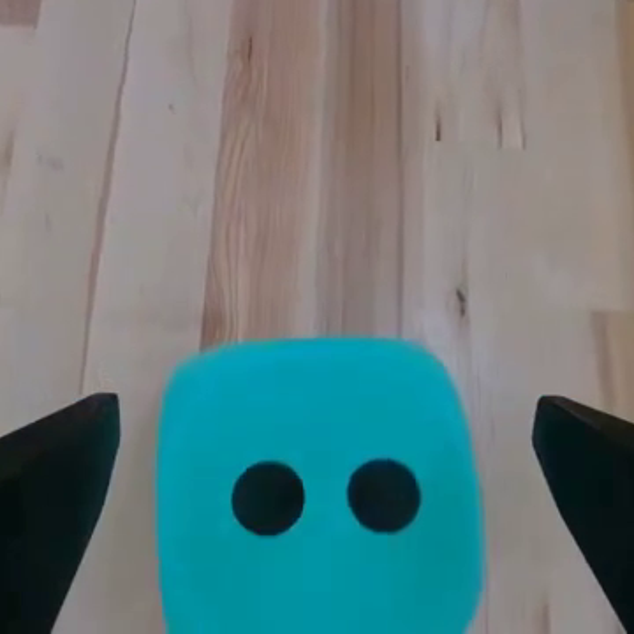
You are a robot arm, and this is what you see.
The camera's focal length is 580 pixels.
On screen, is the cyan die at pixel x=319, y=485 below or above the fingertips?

Below.

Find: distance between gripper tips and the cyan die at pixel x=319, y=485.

0.03 meters.

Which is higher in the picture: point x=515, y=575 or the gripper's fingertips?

The gripper's fingertips.

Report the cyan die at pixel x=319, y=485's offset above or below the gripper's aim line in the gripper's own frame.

Down by 0.03 meters.

